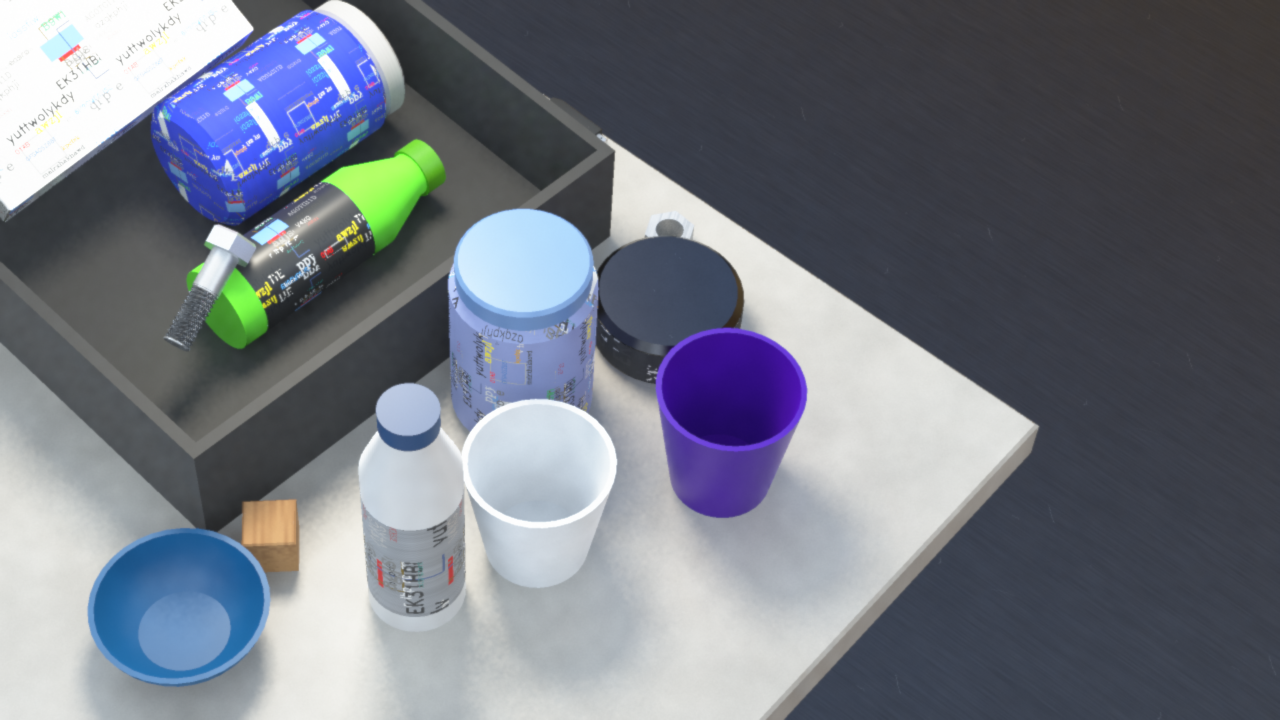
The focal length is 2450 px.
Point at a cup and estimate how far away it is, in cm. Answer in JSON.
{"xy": [538, 484], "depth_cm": 129.6}
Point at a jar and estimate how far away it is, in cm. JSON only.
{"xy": [277, 111], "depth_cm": 136.5}
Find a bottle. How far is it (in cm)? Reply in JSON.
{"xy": [413, 513], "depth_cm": 116.9}
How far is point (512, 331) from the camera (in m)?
1.244
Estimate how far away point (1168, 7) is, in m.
2.894
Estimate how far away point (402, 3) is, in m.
1.427
